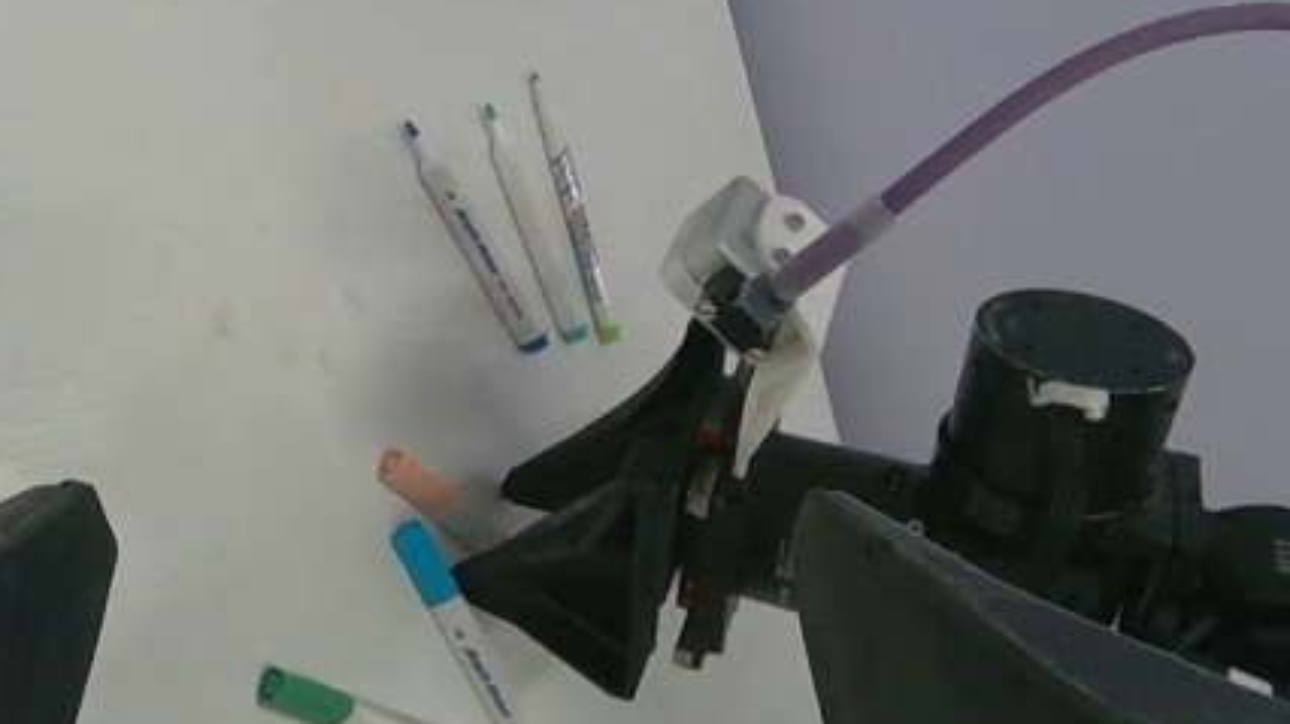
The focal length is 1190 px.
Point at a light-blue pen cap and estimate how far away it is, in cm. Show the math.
Position in the image: (413, 537)
Edges: (403, 522), (444, 604)
Apparent size = √((444 - 403)² + (604 - 522)²) = 92 px
Real size ≈ 3.3 cm
Depth = focal length × real size / apparent size = 1190 × 3.3 / 92 = 42.7 cm
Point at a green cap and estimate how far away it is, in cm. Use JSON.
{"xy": [292, 695], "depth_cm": 35.8}
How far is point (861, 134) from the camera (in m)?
0.811
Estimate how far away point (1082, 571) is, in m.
0.333
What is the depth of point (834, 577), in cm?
13.5
